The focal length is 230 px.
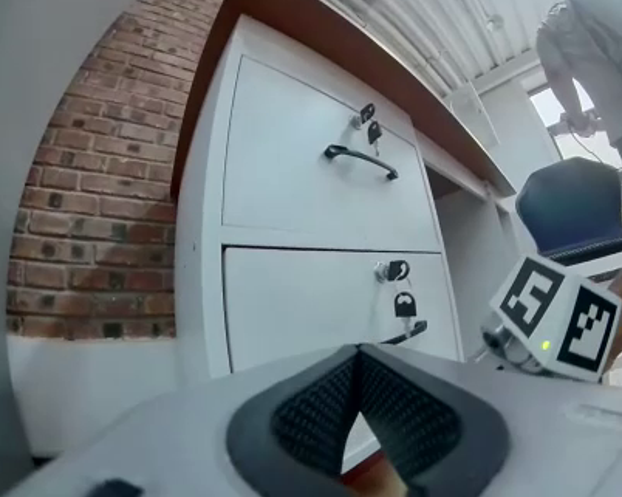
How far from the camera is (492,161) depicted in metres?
0.54

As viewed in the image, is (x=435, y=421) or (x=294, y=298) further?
(x=294, y=298)

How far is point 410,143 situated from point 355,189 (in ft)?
0.67

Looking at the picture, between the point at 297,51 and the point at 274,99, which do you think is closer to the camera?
the point at 274,99

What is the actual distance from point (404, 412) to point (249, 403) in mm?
57

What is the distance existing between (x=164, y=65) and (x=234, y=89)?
2.761ft

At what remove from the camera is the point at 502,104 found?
202.7 centimetres

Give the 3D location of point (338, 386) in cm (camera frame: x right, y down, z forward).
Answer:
(1.0, 5.9, 9.2)

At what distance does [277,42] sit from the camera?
0.726 feet

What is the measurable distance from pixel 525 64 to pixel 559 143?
1081mm

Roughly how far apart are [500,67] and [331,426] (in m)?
3.77

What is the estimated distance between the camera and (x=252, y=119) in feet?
0.60

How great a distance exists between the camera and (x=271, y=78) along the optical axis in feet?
0.67

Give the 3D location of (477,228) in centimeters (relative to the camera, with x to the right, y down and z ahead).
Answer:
(57.4, -6.5, 68.9)

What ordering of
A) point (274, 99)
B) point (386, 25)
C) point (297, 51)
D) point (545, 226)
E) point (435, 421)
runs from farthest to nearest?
point (386, 25) → point (545, 226) → point (297, 51) → point (274, 99) → point (435, 421)

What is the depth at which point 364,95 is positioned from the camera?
30.0cm

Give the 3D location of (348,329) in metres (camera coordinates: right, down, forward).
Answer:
(0.031, 0.069, 0.194)

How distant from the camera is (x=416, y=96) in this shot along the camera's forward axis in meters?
0.33

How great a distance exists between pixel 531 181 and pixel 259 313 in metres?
1.19

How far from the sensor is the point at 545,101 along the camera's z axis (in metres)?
1.75

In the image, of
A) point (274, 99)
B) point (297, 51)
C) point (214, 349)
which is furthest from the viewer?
point (297, 51)

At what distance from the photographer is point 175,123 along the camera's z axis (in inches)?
26.05

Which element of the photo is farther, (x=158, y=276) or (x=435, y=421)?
(x=158, y=276)
